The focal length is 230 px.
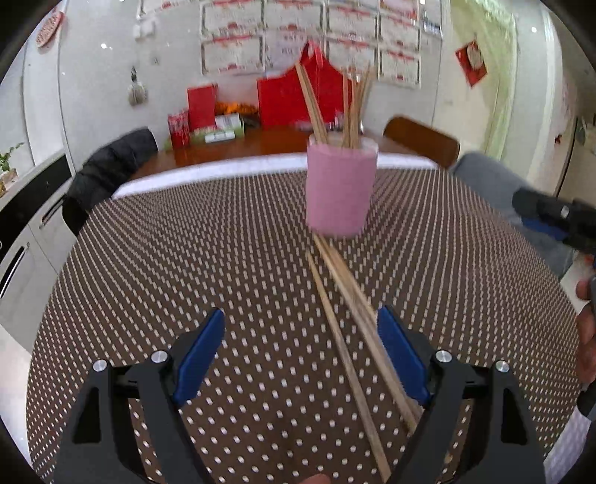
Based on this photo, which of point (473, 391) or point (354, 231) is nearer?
point (473, 391)

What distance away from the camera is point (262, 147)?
0.570 m

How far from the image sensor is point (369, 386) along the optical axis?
14.7 cm

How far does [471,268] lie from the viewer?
23.8 cm

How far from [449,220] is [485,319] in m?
0.190

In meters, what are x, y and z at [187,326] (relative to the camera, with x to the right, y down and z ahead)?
(-0.102, 0.070, 0.182)

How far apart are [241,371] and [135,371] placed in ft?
0.368

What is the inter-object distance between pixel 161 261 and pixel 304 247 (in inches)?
6.91

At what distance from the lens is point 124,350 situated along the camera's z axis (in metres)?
0.151

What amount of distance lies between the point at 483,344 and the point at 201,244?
33.8 centimetres

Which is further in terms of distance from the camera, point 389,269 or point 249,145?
point 249,145

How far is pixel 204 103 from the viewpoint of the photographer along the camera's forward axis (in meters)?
0.691

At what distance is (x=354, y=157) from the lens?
22.2cm

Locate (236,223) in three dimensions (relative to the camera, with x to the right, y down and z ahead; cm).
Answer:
(-8.5, -3.5, 29.8)

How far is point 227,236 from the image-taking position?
0.907 feet

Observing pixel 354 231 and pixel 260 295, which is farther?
pixel 354 231

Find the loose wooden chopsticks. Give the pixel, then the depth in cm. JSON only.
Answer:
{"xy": [364, 318], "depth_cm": 19.1}

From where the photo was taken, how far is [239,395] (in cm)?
14.1
